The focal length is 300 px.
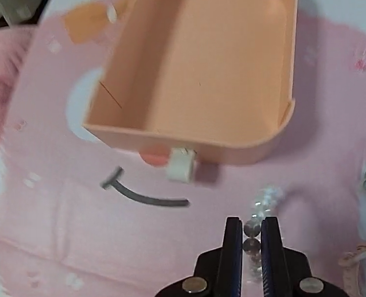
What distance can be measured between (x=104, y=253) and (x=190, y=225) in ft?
0.235

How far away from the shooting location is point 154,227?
0.216 metres

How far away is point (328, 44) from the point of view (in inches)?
9.15

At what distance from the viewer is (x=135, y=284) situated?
207 millimetres

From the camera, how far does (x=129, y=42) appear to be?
224 millimetres

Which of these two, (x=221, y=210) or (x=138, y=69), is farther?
(x=138, y=69)

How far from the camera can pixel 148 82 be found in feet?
0.797

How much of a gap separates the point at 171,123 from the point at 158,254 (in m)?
0.099

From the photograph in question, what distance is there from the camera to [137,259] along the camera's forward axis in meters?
0.211

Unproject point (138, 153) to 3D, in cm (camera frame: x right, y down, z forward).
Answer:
(-3.5, 0.4, 23.2)

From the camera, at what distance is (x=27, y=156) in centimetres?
25.1

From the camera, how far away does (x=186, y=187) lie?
219mm

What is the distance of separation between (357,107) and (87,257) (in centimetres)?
24.8

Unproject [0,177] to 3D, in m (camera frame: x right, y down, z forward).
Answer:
(-0.179, 0.026, 0.252)

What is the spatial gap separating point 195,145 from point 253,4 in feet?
0.516

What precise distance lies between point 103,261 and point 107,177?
2.59 inches

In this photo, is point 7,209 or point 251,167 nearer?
point 251,167

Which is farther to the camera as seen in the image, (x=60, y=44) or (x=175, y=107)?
(x=60, y=44)

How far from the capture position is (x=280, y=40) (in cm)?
23.7

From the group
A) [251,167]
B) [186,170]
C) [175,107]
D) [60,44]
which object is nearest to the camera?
[186,170]

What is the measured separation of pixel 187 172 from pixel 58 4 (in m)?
0.259

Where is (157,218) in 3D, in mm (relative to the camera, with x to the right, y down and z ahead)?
(-20, 51, 217)

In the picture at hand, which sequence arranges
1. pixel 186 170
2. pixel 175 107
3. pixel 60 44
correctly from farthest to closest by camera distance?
1. pixel 60 44
2. pixel 175 107
3. pixel 186 170
